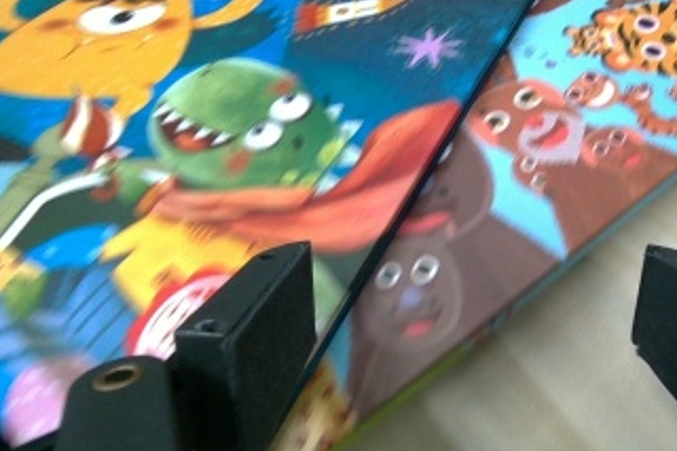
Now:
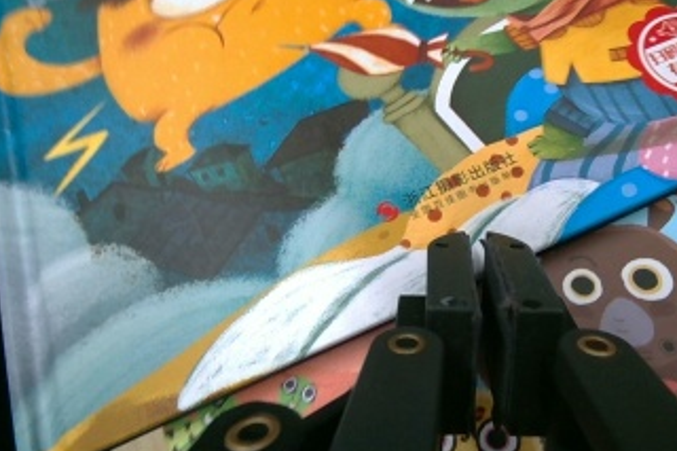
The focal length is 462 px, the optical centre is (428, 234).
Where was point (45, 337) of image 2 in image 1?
out of view
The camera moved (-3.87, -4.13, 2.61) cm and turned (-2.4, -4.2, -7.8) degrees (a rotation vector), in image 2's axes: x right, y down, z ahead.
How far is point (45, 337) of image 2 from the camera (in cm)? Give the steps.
Same point in image 1: out of view, so can't triangulate
Depth ≈ 9.6 cm
